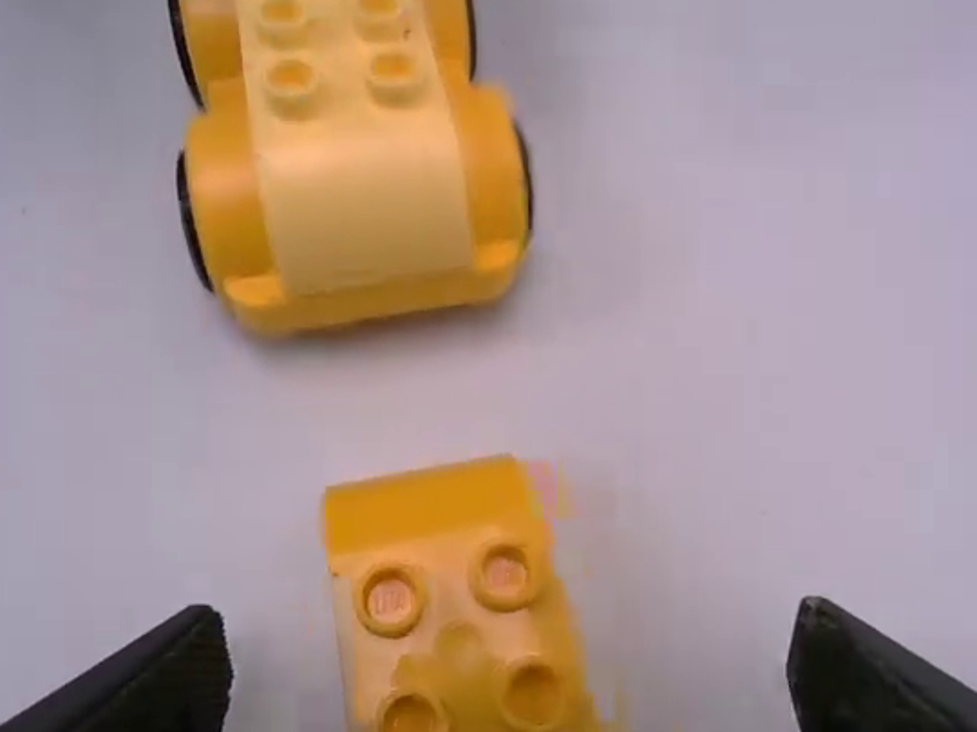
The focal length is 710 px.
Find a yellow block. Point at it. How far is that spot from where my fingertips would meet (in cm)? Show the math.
Where the fingertips would meet: at (506, 642), depth ≈ 9.5 cm
Yellow block: at (469, 703), depth ≈ 9.1 cm
Ahead = object depth − fingertip depth = 9.1 − 9.5 = -0.4 cm
Right of the fingertips ≈ -0.5 cm
Down from the fingertips ≈ 0.6 cm
Straight-line distance = √(ahead² + right² + down²) = √((-0.4)² + (-0.5)² + 0.6²) = 0.9 cm
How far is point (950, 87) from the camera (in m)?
0.19
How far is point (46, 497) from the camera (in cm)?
12.0
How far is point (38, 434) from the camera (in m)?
0.12
